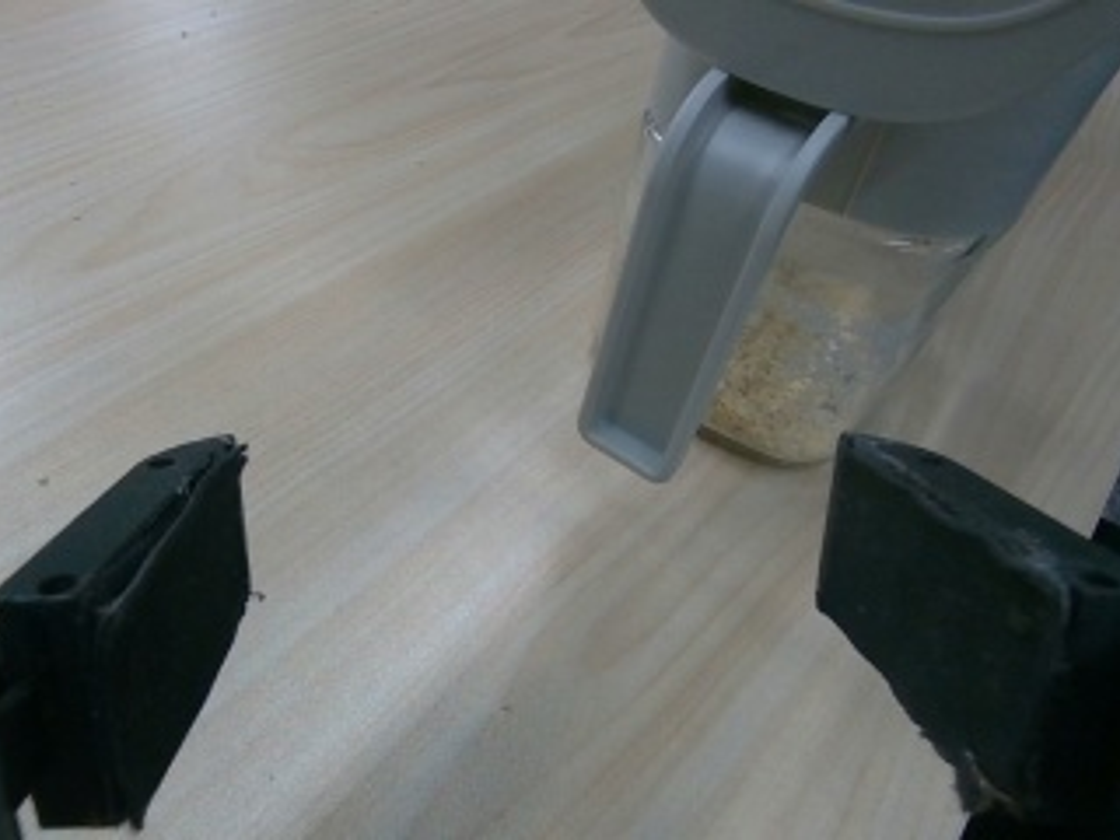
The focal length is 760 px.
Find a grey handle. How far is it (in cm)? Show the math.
Pixel: (747, 148)
Edges: (630, 239), (752, 300)
Span in the image = √((752 − 630)² + (300 − 239)²) = 136 px
Actual span ≈ 2.2 cm
Distance from the camera = focal length × actual span / span in the image = 760 × 2.2 / 136 = 12.3 cm
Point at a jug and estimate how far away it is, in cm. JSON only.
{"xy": [750, 288], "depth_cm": 12.1}
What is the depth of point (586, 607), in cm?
15.5
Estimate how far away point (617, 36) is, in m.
0.359
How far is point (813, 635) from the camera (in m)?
0.154
